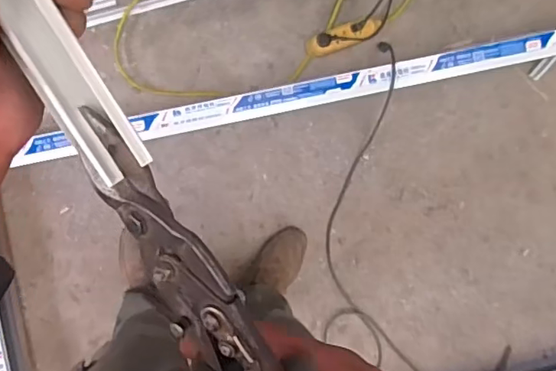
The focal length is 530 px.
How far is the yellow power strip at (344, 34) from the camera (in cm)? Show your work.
Endpoints: (306, 50), (383, 21)
Real size ≈ 18.1 cm
Size in pixels = √((383 - 306)² + (50 - 21)²) = 82 px
Depth = focal length × real size / size in pixels = 530 × 18.1 / 82 = 117.0 cm
